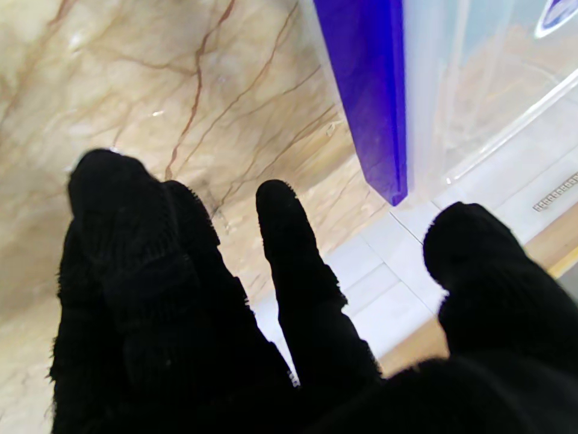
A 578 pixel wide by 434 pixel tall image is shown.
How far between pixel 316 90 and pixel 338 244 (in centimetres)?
23.4

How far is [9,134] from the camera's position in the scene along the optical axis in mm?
108

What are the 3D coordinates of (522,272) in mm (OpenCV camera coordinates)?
(45, 11, 69)

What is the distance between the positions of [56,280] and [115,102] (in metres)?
0.115

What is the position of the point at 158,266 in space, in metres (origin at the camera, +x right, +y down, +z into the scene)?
(-0.024, 0.009, 0.058)

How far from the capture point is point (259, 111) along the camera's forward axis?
173 millimetres

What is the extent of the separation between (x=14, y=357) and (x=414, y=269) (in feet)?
1.286

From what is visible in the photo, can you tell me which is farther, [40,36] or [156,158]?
[156,158]

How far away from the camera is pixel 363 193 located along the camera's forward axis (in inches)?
12.60

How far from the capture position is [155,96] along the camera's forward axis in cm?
13.2

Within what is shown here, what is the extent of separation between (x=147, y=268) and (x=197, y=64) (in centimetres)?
10.6

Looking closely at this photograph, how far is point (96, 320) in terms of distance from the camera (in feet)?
0.220

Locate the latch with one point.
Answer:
[369, 90]

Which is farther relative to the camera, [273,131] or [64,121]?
[273,131]

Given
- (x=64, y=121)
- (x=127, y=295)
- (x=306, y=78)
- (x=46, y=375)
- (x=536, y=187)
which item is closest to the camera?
(x=127, y=295)

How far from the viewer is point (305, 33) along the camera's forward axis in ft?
0.503

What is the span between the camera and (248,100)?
163 millimetres

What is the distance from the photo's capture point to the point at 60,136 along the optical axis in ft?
0.393
